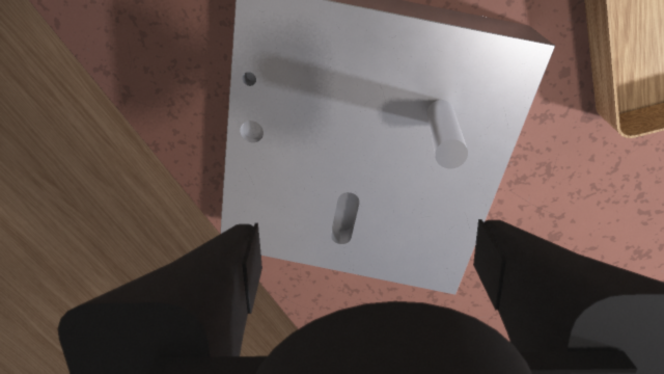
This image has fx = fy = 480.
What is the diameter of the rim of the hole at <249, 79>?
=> around 0.9 centimetres
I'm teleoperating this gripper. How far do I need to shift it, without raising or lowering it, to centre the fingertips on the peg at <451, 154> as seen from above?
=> around 3.9 centimetres
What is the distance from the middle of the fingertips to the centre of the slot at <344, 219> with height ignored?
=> around 8.8 centimetres
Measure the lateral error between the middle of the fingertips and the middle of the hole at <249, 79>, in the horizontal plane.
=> around 7.8 centimetres
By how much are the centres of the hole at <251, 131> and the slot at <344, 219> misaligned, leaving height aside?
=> around 8.7 centimetres
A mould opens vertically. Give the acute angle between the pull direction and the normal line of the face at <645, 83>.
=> around 0 degrees
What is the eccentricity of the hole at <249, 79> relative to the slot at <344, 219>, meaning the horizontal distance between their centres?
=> around 11.3 centimetres
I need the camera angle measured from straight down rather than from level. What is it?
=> around 30 degrees
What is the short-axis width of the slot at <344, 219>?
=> around 1.5 centimetres
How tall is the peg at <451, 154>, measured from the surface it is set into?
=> around 5.9 centimetres
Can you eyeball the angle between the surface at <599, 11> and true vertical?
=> around 0 degrees
